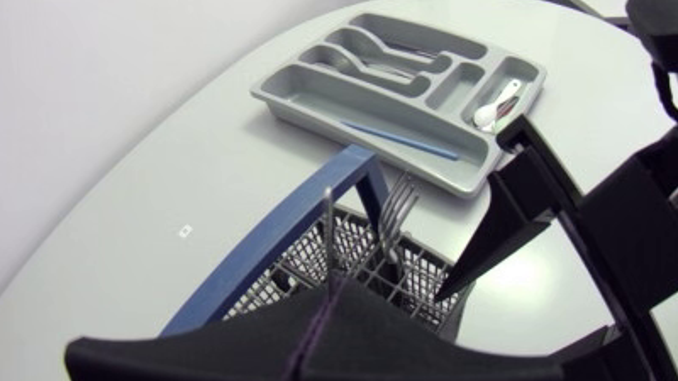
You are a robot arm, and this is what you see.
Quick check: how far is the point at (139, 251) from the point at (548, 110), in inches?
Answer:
Approx. 23.8 inches.
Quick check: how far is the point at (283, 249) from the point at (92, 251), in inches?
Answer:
Approx. 18.6 inches.
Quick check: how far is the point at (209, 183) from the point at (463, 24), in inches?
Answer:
Approx. 21.9 inches.
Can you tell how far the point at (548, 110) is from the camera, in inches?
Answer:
Approx. 19.1 inches.
